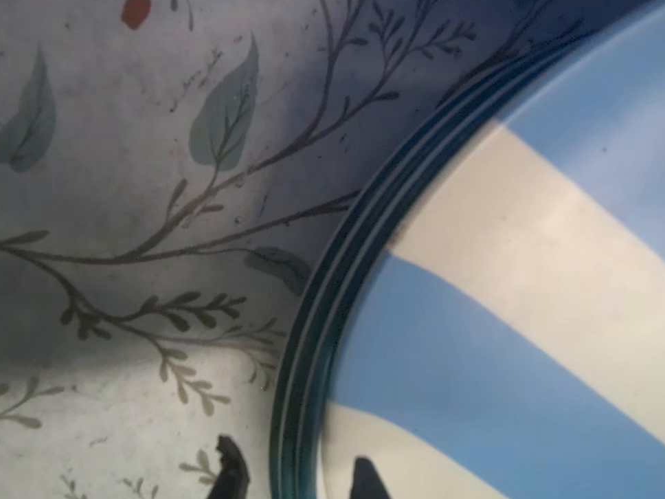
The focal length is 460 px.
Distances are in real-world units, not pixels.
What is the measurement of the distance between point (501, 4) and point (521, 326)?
0.085 metres

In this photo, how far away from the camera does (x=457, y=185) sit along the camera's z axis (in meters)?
0.086

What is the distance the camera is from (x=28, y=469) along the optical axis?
0.401 ft

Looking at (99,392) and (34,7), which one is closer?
(34,7)

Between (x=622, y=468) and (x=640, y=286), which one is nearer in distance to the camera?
(x=640, y=286)

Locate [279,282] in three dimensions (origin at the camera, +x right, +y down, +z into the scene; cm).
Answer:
(-1.6, 0.9, 13.2)

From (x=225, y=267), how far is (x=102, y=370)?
4.2cm

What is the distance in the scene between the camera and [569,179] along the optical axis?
8.8 centimetres

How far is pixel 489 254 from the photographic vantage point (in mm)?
94

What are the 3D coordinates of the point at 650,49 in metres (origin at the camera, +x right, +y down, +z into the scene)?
(0.051, -0.030, 0.078)

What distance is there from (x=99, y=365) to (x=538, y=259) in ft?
0.360

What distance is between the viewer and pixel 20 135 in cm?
10.0

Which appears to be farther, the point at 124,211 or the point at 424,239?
the point at 124,211

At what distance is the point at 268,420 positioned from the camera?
0.144 metres

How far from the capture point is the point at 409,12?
0.123 meters

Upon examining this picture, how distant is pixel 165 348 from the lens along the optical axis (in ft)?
0.413

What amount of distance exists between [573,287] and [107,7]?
11.6cm

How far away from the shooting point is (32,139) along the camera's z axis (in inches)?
3.97

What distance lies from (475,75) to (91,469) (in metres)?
0.151

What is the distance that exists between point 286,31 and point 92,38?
0.046 m

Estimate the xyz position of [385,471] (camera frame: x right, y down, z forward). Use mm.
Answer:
(11, 48, 112)
